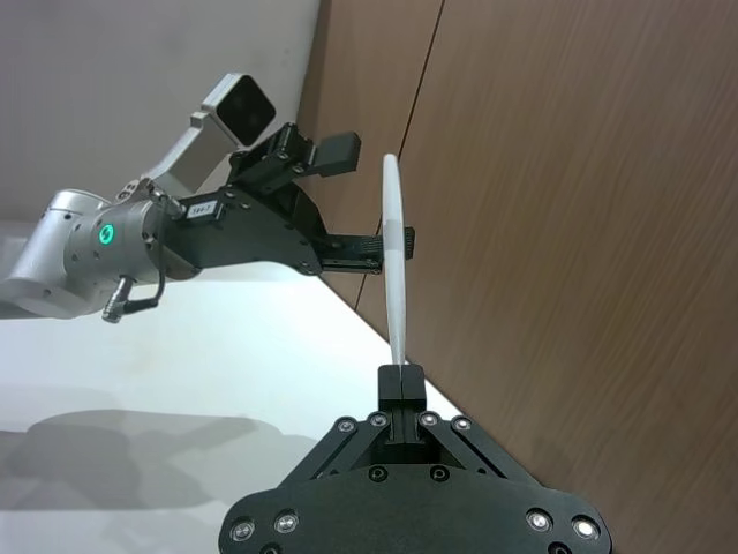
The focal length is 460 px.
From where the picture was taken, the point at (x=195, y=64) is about 31.0in away.
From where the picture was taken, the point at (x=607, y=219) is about 17.5in away.
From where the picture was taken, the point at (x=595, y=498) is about 18.1in away.
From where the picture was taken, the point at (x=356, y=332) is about 28.2in away.
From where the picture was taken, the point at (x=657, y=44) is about 15.8in away.
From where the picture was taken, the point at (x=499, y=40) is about 21.1in away.
